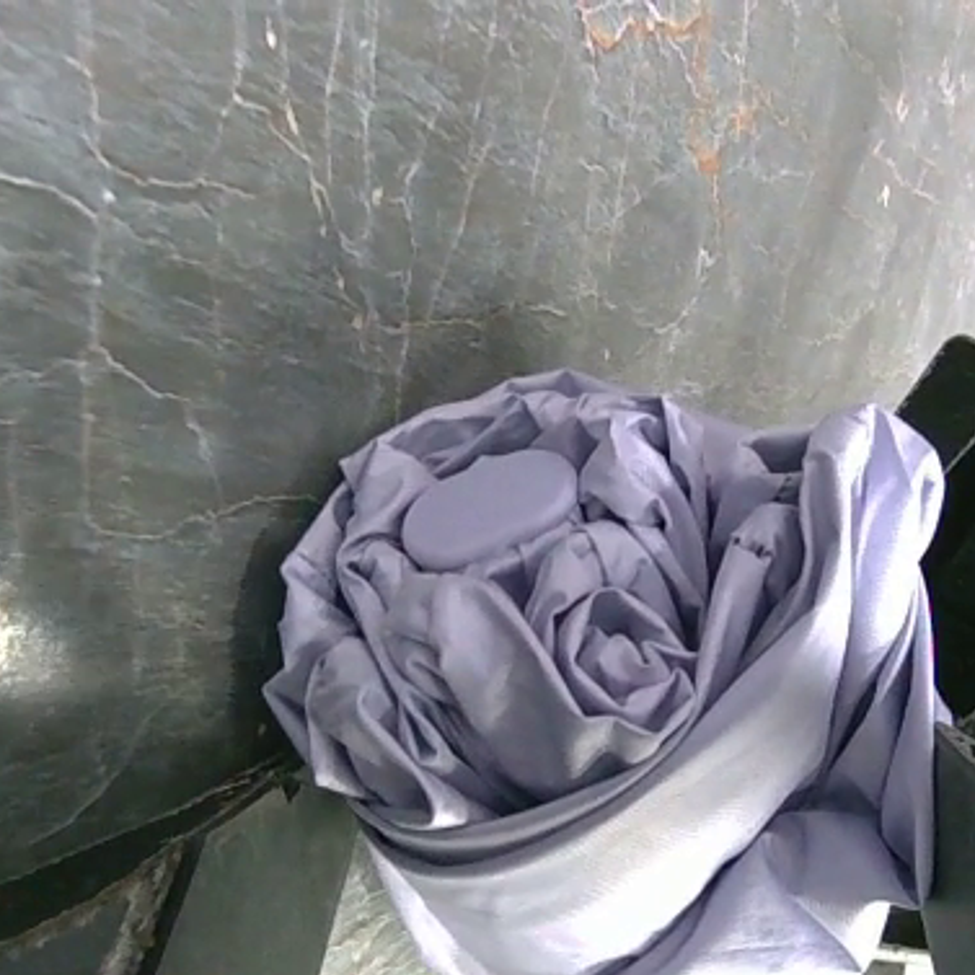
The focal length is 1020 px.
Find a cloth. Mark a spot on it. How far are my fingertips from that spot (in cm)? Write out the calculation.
Where the fingertips would meet: pixel (619, 758), depth ~ 14.9 cm
Cloth: pixel (627, 743), depth ~ 11.0 cm
Ahead = object depth - fingertip depth = 11.0 - 14.9 = -3.9 cm
Right of the fingertips ~ 0.1 cm
Down from the fingertips ~ -0.7 cm
Total distance = sqrt(ahead**2 + right**2 + down**2) = sqrt((-3.9)**2 + 0.1**2 + (-0.7)**2) = 4.0 cm
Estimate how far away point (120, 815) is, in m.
0.118
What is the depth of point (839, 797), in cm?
13.0
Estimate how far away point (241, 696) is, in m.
0.129
